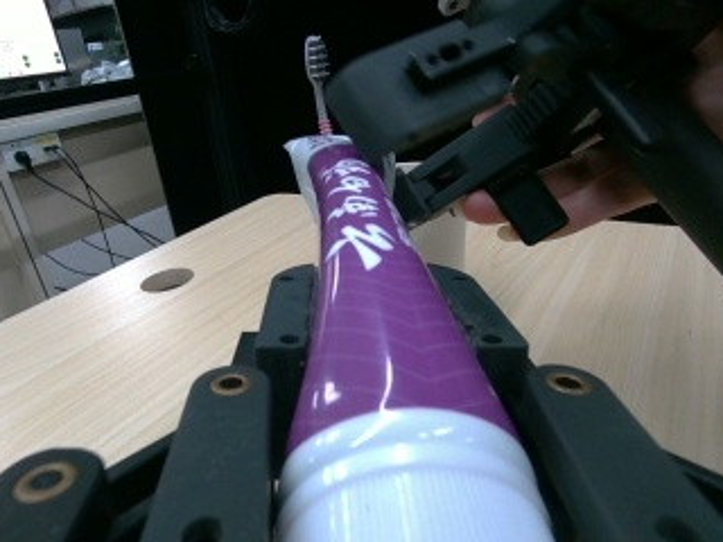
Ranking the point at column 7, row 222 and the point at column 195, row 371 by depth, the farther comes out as the point at column 7, row 222.
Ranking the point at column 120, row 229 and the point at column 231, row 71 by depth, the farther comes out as the point at column 120, row 229.
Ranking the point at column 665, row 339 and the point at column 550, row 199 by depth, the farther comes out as the point at column 665, row 339.
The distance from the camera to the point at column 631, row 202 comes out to 0.19m.
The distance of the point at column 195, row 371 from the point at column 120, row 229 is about 1.53m.
